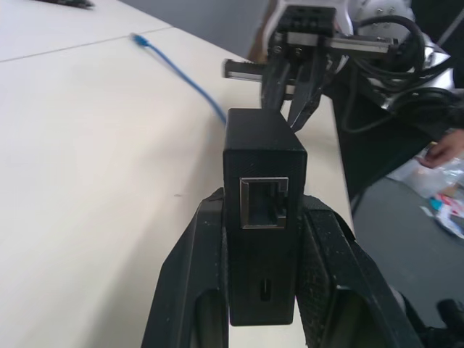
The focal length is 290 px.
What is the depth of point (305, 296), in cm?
7.3
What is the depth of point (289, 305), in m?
0.081
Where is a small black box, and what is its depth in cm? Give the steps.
Location: (262, 209)
Opposite edges: (225, 217), (300, 217)
Size in pixels = 300 − 225 = 75 px
Actual size ≈ 1.9 cm
Distance = focal length × actual size ÷ size in pixels = 290 × 1.9 ÷ 75 = 7.3 cm
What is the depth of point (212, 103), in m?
0.373
